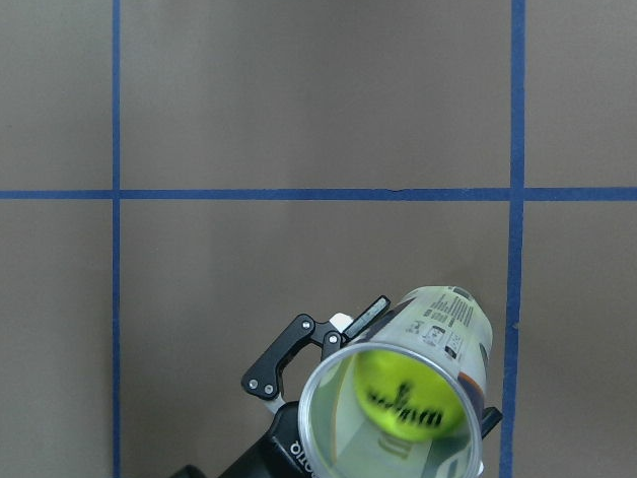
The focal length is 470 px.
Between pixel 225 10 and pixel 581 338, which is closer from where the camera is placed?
pixel 581 338

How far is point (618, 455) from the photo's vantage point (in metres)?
0.346

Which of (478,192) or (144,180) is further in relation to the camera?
(144,180)

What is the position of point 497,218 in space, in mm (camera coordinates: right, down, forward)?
(142, -16, 369)

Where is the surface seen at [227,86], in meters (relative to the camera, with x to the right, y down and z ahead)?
(-0.088, -0.148, 0.454)

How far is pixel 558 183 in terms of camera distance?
35.3 centimetres

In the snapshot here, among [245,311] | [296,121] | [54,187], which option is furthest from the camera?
[54,187]

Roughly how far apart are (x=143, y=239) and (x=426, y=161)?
1.000 feet

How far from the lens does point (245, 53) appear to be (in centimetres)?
44.5

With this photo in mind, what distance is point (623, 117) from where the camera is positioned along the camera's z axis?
0.335m

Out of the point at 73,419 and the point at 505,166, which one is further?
the point at 73,419

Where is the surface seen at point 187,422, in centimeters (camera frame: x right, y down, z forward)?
(-13.7, 19.1, 48.9)

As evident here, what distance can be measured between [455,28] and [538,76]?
7.5cm

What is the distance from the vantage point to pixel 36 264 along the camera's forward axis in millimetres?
561

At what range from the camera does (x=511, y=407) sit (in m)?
0.371

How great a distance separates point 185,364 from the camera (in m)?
0.487

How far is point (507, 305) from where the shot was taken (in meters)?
0.369

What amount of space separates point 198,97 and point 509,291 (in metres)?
0.341

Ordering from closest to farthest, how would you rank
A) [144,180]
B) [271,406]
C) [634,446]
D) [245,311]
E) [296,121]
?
[271,406] → [634,446] → [296,121] → [245,311] → [144,180]

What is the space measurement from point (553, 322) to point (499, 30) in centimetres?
22.9

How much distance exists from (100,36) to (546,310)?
51.8 centimetres

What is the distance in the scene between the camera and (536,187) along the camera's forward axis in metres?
0.358

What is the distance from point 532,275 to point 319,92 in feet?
0.777
